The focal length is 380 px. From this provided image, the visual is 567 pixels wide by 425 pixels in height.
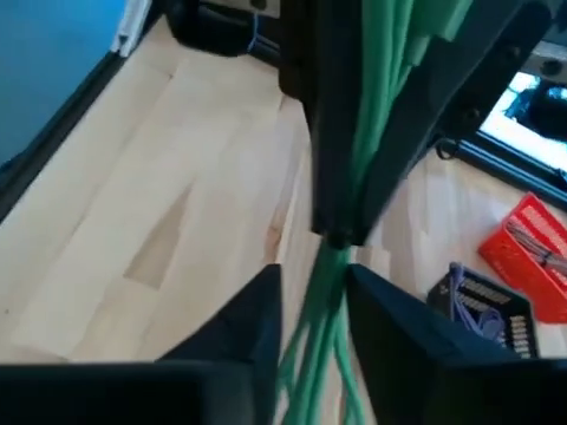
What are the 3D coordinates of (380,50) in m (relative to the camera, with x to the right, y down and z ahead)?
(0.023, -0.039, 0.091)

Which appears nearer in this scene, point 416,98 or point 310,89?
point 416,98

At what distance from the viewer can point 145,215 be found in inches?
14.06

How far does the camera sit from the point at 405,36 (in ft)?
0.318

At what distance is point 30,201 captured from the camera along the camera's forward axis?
32.2 cm

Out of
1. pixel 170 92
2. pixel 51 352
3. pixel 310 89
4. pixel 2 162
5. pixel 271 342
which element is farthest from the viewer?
pixel 170 92

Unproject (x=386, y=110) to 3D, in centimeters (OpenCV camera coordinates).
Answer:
(2.6, -2.6, 9.7)

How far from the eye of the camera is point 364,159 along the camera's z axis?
3.74 inches

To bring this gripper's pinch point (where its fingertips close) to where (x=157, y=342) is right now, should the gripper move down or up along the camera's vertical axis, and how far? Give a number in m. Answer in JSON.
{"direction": "down", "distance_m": 0.086}

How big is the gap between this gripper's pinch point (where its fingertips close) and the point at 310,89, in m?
0.070

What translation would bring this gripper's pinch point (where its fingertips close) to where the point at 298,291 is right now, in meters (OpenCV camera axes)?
(0.005, 0.059, 0.270)

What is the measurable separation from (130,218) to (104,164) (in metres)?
0.064

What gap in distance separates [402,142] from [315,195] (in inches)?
1.02

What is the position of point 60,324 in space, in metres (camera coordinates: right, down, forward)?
(-0.168, 0.084, 0.286)

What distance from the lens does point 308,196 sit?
0.448m

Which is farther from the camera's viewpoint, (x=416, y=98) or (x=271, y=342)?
(x=416, y=98)

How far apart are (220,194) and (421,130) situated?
32.0 cm

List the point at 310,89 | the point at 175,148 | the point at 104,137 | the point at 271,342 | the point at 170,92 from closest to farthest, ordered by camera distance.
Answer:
1. the point at 271,342
2. the point at 310,89
3. the point at 104,137
4. the point at 175,148
5. the point at 170,92

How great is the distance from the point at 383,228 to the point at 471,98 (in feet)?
1.147

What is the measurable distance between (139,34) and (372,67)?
1.496 feet

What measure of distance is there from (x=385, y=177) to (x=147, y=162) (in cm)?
33.7

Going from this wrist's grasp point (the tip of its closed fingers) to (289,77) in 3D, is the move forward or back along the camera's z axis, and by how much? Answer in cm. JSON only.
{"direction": "forward", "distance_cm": 3.5}

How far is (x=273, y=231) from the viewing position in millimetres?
404

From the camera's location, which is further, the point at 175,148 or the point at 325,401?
the point at 175,148

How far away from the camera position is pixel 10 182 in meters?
0.322

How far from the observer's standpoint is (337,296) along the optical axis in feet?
0.331

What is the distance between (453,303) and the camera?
1.263ft
